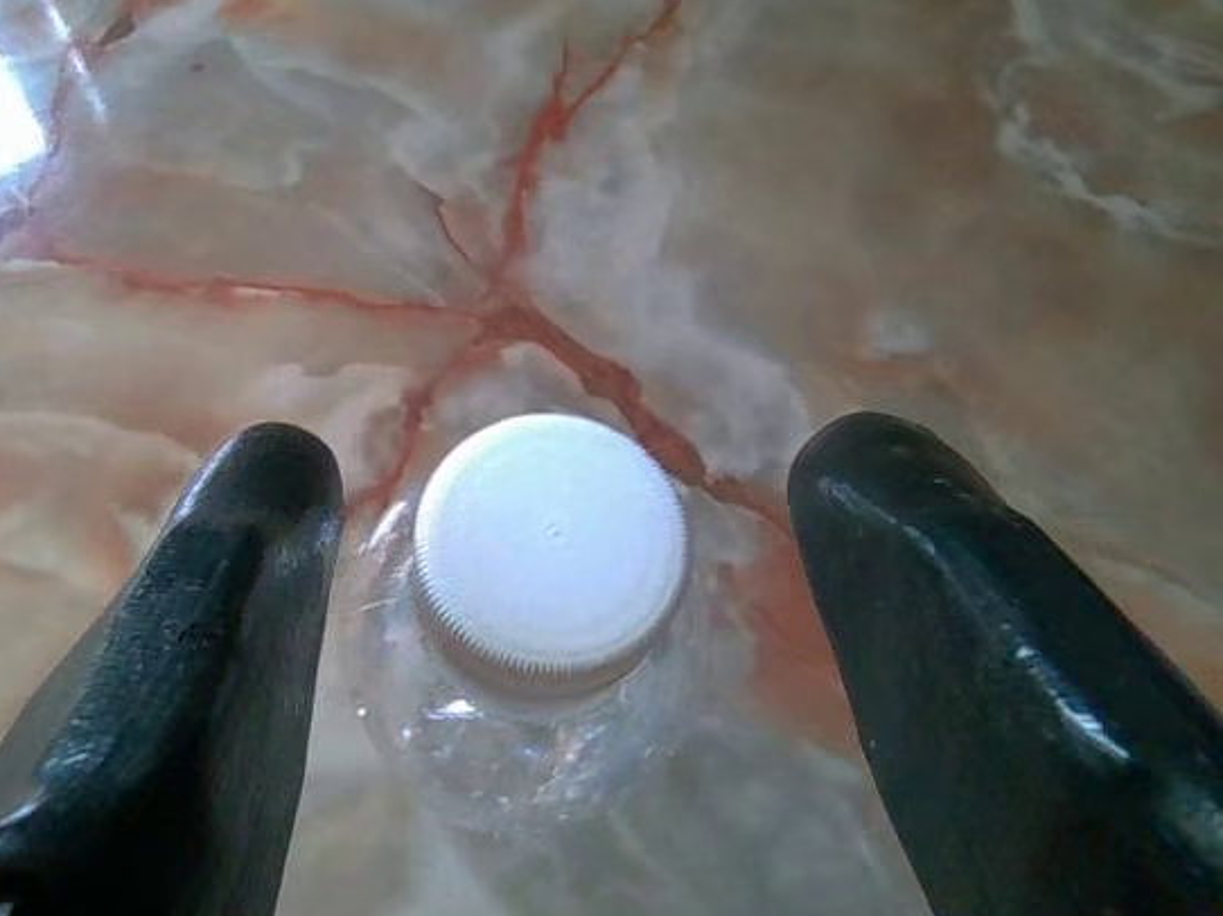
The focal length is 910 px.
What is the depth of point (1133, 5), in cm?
33.6
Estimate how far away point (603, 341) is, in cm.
26.4
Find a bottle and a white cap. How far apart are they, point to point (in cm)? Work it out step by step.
Bottle: pixel (524, 682), depth ≈ 9.2 cm
White cap: pixel (551, 544), depth ≈ 9.4 cm
Offset in the image plane ≈ 1.4 cm
Depth offset = 9.4 - 9.2 = 0.2 cm
Total distance = sqrt(offset in the image plane^2 + depth offset^2) = sqrt(1.4^2 + 0.2^2) = 1.4 cm
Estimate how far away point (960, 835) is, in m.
0.07
